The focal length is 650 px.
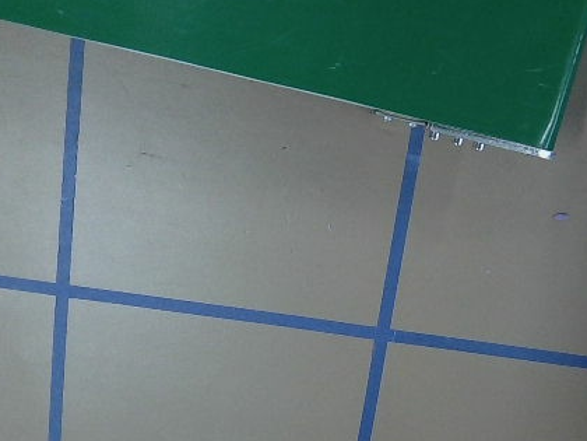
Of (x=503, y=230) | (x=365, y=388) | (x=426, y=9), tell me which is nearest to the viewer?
(x=426, y=9)

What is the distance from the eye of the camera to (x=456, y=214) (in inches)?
18.30

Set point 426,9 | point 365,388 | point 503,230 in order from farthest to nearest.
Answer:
1. point 365,388
2. point 503,230
3. point 426,9

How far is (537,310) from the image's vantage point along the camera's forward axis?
473 millimetres

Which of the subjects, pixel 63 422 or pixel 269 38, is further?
pixel 63 422

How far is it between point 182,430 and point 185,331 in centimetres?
8.4

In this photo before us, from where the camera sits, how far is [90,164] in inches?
18.97

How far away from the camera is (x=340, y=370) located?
496 mm

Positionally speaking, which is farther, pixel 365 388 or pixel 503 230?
pixel 365 388

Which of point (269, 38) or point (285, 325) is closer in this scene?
point (269, 38)

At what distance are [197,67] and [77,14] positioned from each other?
9.3 cm

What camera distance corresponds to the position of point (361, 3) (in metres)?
0.375

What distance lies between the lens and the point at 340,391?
0.499 metres

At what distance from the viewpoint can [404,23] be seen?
37.5cm

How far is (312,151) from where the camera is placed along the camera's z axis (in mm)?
466

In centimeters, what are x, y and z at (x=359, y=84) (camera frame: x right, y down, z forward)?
(3.9, -8.0, 38.3)

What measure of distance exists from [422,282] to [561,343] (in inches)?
4.62

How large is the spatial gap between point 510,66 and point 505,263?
0.158 metres

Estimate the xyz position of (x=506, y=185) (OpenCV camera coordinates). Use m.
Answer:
(0.154, -0.025, 0.458)

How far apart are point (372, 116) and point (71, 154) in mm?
218

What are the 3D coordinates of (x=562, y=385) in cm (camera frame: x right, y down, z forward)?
(20.8, 12.8, 48.3)

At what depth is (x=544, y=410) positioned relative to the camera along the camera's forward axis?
0.488m

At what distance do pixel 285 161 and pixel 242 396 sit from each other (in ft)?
0.615
